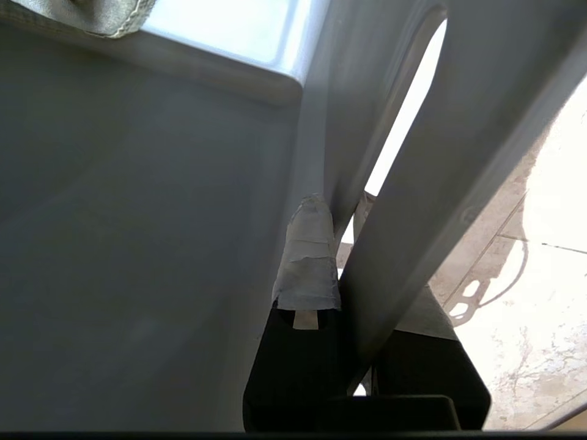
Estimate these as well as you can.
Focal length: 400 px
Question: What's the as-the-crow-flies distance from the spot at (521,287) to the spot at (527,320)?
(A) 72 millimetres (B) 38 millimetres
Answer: (A) 72 millimetres

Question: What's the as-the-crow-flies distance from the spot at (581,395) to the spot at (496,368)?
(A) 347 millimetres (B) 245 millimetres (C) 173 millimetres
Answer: (C) 173 millimetres

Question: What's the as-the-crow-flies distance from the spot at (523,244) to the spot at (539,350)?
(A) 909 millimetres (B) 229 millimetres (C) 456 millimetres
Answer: (B) 229 millimetres

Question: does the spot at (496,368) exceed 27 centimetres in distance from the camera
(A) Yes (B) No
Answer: (A) Yes

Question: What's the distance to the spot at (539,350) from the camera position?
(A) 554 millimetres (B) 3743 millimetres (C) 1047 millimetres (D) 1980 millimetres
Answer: (A) 554 millimetres

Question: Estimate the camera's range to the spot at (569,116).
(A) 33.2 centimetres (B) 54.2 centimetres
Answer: (A) 33.2 centimetres

